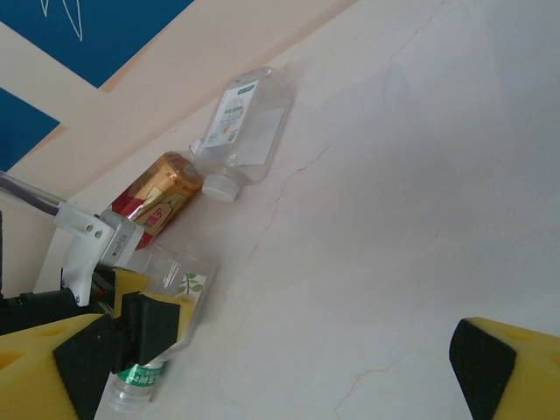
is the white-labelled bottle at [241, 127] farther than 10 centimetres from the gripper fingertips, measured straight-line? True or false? True.
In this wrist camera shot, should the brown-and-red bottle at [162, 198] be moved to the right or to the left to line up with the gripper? Right.
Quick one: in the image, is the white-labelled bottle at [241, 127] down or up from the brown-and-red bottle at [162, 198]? Up.
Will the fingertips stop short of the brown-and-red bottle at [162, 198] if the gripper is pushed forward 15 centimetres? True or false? True.
